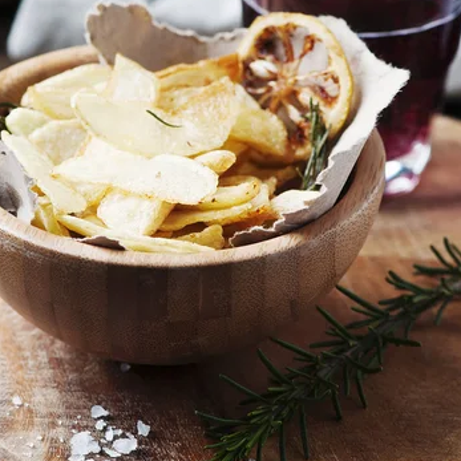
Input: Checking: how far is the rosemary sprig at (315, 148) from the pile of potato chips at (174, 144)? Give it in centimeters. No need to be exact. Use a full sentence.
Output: The Euclidean distance from the rosemary sprig at (315, 148) to the pile of potato chips at (174, 144) measures 5cm.
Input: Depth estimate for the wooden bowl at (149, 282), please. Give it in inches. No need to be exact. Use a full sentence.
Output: The distance from the camera to the wooden bowl at (149, 282) is 18in.
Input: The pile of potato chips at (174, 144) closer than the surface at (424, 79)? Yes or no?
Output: Yes
